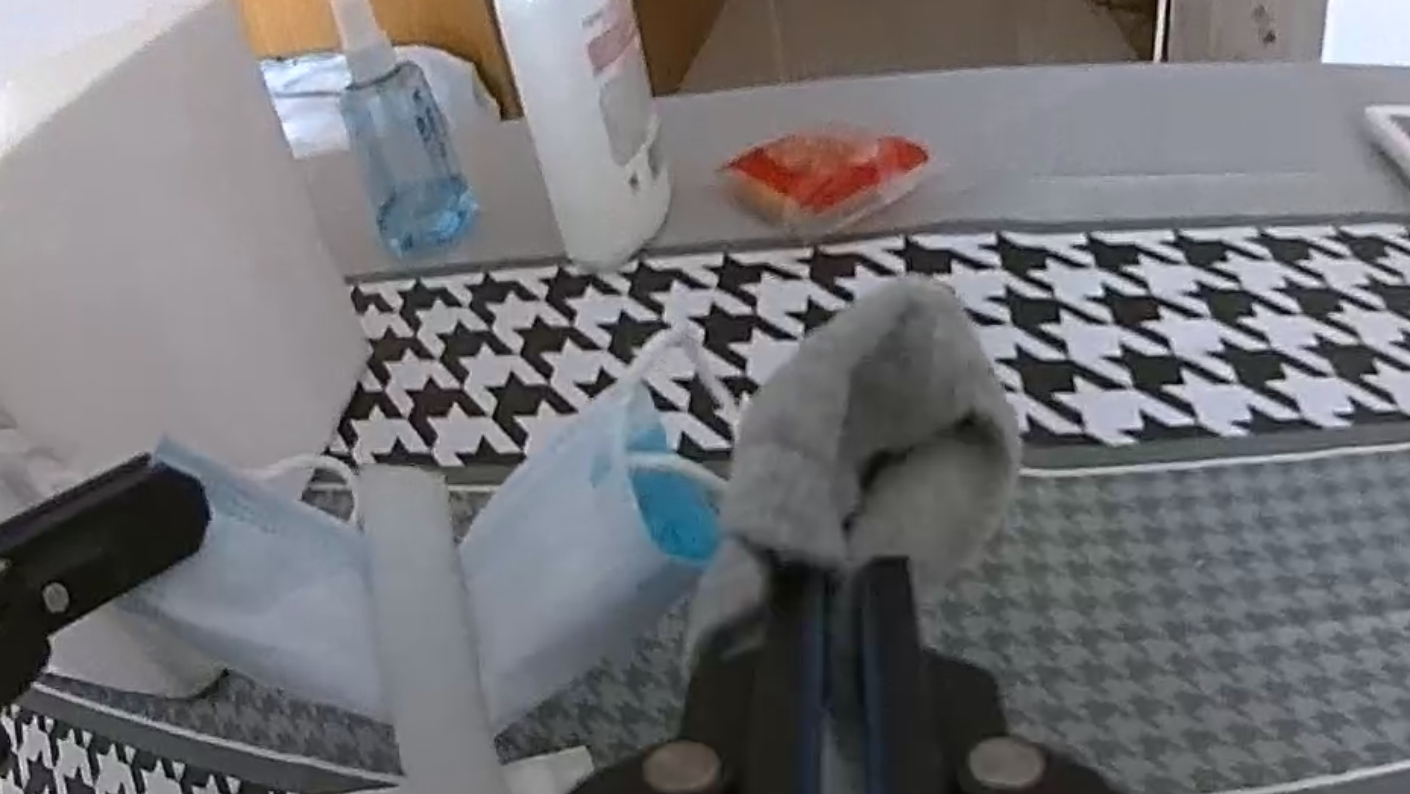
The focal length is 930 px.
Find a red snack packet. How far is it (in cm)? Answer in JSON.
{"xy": [830, 176], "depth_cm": 36.3}
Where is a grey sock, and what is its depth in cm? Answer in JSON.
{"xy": [891, 397], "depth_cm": 11.8}
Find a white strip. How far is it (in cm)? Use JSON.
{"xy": [436, 647], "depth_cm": 16.6}
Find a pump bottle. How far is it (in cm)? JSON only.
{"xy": [580, 70], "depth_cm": 32.1}
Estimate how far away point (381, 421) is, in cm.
31.2
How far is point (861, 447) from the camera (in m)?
0.118
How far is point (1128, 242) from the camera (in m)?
0.348
